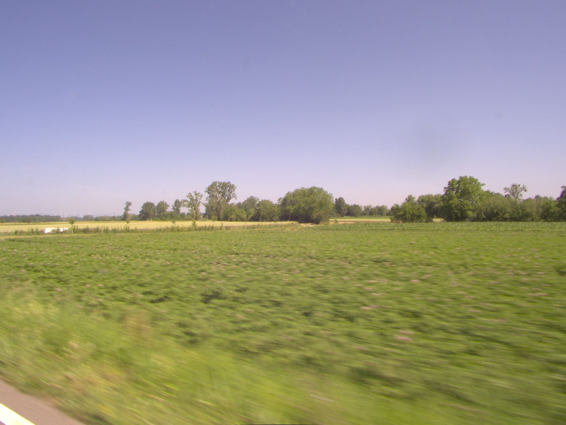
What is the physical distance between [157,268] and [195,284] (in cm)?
258

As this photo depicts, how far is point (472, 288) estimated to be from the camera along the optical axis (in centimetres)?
855

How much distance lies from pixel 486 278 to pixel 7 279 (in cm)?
1311

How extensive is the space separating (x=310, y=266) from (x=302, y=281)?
309cm

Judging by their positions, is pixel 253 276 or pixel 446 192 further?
pixel 446 192

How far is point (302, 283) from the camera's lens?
929 cm

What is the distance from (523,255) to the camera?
17.8 meters

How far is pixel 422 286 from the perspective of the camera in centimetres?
937

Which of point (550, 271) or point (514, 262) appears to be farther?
point (514, 262)

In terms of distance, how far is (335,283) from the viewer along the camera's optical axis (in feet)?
28.4

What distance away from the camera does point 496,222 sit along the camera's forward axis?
214 ft

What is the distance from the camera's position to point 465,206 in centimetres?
7546

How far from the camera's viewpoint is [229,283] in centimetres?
856

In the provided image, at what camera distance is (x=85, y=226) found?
185 feet

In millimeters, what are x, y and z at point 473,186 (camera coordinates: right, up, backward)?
(41378, 5463, -76312)

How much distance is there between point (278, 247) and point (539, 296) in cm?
1604

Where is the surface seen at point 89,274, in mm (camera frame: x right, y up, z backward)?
(-5842, -1790, -10330)

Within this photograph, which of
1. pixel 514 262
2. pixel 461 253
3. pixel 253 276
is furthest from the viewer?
pixel 461 253

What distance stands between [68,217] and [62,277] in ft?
187

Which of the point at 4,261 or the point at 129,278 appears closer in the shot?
the point at 129,278

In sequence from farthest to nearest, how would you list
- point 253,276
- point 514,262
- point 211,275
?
point 514,262
point 211,275
point 253,276

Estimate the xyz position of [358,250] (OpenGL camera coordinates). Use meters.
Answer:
(4.41, -2.12, -20.24)

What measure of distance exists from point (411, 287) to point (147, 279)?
6664 millimetres
